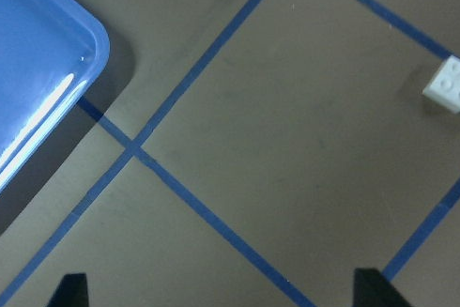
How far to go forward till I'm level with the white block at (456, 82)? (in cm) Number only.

20.1

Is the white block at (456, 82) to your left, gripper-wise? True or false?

false

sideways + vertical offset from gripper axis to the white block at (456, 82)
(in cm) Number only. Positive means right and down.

(20.6, -7.0)

